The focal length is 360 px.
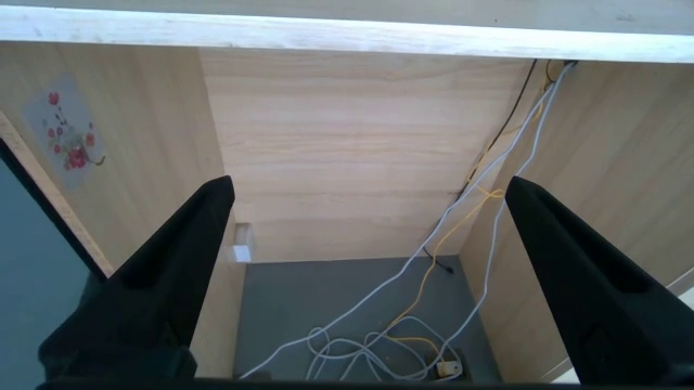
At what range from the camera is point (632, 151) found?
0.647 metres

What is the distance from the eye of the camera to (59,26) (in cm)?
18.3

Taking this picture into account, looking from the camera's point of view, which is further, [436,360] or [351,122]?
[436,360]

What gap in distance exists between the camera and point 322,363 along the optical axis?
1037mm

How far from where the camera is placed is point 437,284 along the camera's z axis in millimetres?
1210

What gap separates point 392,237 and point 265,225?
1.341ft

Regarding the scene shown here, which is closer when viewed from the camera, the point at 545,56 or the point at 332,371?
the point at 545,56

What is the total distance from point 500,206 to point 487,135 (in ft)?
0.715

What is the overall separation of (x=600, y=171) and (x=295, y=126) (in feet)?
2.089

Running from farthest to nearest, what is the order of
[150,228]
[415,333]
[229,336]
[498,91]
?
[415,333]
[229,336]
[498,91]
[150,228]

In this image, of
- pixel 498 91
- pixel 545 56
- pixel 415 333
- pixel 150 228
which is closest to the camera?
pixel 545 56

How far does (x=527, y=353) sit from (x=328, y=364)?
0.532 m

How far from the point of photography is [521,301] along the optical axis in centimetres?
95.7

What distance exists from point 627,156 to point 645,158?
0.034 meters

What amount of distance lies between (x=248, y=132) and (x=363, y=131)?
0.269 meters

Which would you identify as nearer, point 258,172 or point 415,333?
point 258,172

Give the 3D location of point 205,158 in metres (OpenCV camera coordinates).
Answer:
(-0.285, -0.093, 0.722)

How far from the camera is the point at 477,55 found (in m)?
0.213

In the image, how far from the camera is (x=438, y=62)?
0.782m

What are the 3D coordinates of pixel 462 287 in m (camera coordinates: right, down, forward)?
(0.378, 0.273, 1.214)

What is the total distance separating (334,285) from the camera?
3.869 ft

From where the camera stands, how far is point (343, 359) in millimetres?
1047

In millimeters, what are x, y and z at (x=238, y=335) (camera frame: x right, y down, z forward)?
(-322, 378, 1063)
